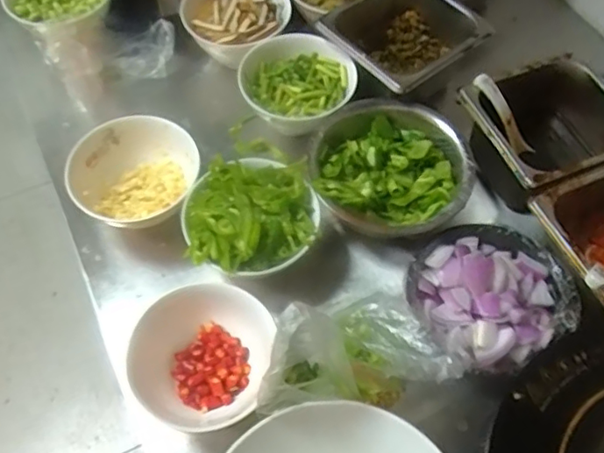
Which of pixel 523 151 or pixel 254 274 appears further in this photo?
pixel 523 151

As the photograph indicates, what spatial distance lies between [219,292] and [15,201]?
4.159 feet

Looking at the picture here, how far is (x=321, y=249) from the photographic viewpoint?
2.497 feet

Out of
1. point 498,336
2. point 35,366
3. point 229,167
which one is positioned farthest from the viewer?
point 35,366

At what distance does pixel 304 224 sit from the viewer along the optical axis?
0.63 m

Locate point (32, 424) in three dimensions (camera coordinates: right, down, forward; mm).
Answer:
(-621, 457, 1378)

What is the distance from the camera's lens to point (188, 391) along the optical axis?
593 mm

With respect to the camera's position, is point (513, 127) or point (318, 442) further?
point (513, 127)

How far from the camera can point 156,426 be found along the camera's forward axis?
1361 millimetres

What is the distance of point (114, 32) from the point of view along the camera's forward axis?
84.1 centimetres

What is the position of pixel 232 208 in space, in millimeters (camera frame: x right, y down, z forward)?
(-71, -18, 619)

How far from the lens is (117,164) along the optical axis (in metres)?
0.71

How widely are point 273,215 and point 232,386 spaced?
0.18 metres

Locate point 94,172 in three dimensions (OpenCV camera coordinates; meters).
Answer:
(-0.239, -0.063, 0.695)

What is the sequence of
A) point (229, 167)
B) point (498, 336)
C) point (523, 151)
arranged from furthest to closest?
1. point (523, 151)
2. point (229, 167)
3. point (498, 336)

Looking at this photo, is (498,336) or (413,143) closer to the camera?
(498,336)

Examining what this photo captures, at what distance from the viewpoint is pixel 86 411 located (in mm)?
1386

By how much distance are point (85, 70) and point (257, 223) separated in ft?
1.11

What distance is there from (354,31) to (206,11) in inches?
8.00

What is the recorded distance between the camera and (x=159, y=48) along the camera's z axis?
0.85 metres

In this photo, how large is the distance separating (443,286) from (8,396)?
119.3 cm

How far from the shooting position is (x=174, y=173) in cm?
71.5

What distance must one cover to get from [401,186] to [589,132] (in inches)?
10.07
